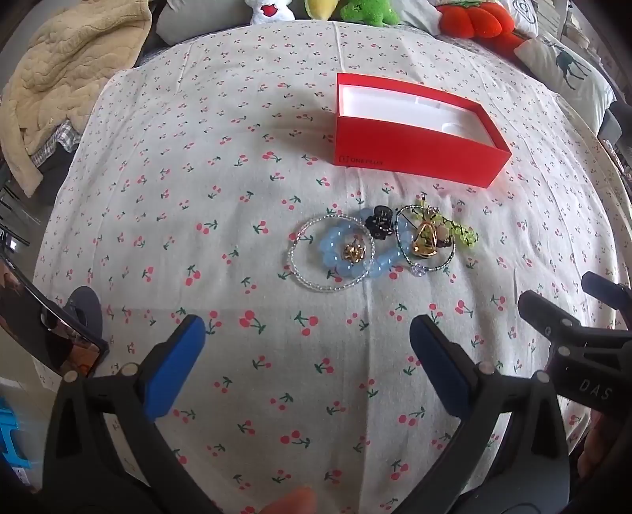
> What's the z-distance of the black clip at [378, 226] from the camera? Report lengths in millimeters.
177 millimeters.
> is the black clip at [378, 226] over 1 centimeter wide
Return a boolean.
True
